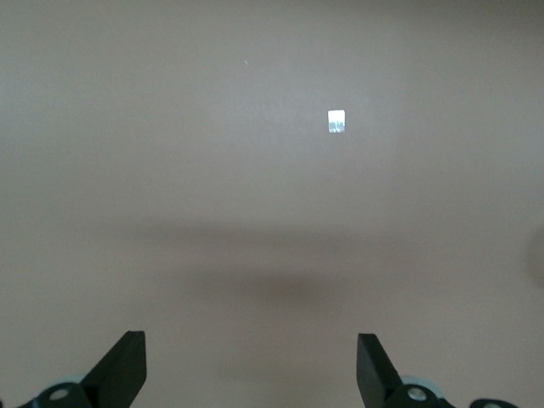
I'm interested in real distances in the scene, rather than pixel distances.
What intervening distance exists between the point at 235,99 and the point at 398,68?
0.247 metres

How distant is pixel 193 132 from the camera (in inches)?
21.63

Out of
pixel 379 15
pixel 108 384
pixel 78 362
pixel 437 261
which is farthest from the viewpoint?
pixel 78 362

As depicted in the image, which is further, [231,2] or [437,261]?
[437,261]

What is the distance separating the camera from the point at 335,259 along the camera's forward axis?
1.889ft

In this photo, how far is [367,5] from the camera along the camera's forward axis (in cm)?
51.8

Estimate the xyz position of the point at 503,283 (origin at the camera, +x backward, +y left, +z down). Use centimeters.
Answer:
(-57.7, -37.8, 12.9)

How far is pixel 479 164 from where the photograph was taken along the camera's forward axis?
549 millimetres

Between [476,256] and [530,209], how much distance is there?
11.0cm

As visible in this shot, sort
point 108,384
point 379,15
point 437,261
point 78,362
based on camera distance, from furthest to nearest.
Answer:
point 78,362 → point 437,261 → point 379,15 → point 108,384

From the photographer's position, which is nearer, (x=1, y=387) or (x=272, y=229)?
(x=272, y=229)

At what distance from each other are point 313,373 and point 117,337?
0.337 meters

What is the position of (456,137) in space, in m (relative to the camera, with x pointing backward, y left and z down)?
(-0.543, -0.282, -0.101)

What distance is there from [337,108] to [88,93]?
1.240 ft

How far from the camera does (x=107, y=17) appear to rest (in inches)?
20.70

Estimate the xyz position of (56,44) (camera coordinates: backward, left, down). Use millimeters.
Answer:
(-533, 321, -237)

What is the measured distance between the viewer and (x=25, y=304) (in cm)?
59.8

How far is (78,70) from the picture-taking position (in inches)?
21.20

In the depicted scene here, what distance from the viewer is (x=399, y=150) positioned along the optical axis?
1.799 ft

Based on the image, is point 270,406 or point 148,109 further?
point 270,406

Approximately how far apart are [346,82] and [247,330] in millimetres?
425

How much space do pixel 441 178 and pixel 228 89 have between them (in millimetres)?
355

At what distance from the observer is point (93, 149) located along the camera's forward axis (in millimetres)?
557
